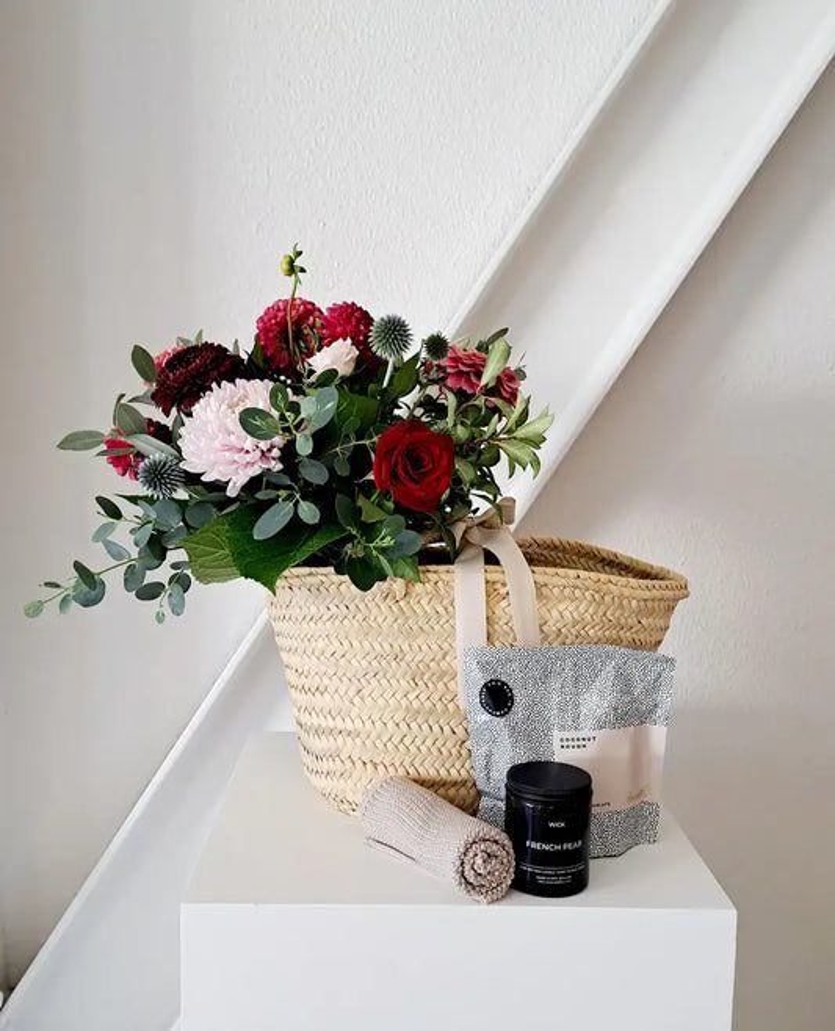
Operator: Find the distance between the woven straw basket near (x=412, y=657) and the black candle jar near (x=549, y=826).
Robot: Around 0.6 feet
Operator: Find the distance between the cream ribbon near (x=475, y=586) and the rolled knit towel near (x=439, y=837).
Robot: Around 0.7 feet
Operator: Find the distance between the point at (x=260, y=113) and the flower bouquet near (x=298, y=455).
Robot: Around 2.1 feet
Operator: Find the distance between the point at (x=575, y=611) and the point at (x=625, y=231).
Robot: Around 1.9 feet
